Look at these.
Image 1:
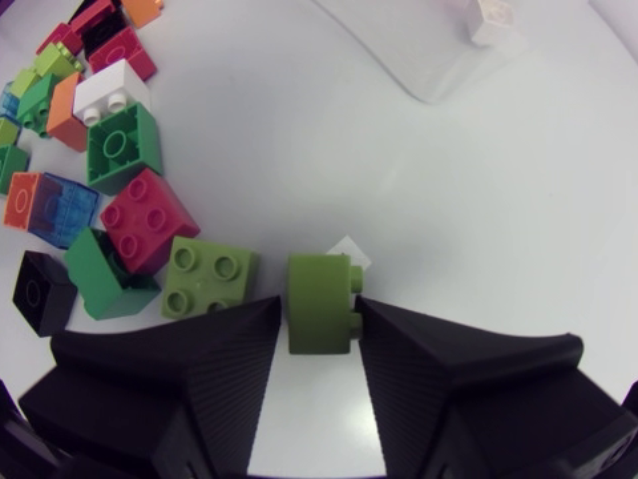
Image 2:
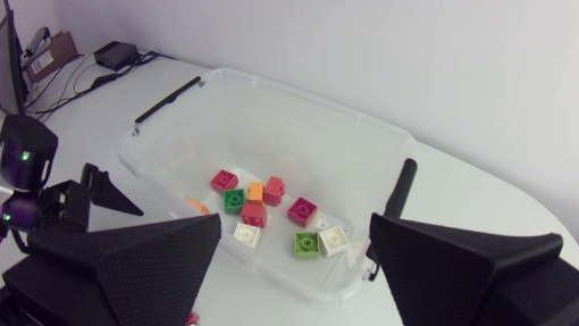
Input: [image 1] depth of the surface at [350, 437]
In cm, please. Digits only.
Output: 11.4
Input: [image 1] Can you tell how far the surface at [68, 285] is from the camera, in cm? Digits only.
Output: 10.7
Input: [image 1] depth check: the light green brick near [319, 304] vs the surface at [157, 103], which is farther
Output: surface at [157, 103]
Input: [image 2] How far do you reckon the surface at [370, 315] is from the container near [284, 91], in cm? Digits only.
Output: 30.3
